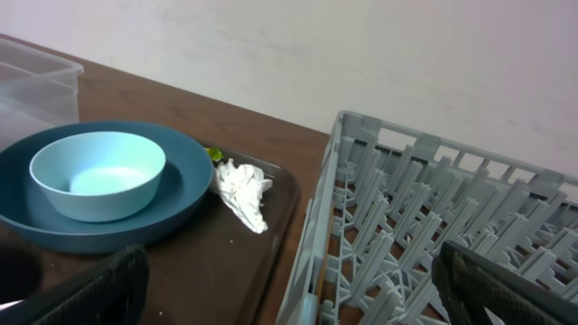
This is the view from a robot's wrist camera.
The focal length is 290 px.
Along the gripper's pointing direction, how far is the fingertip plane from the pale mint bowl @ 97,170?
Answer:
234 mm
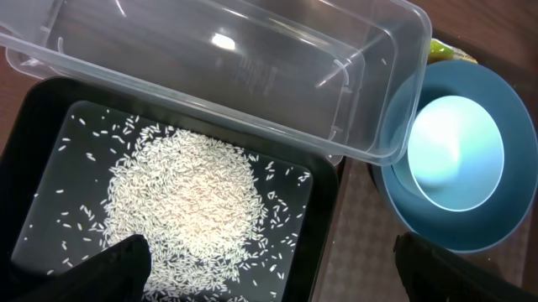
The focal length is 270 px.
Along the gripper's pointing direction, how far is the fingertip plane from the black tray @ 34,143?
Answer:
138 mm
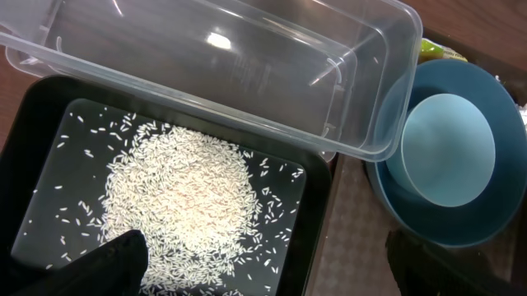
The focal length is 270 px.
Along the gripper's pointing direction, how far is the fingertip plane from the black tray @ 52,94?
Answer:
159 mm
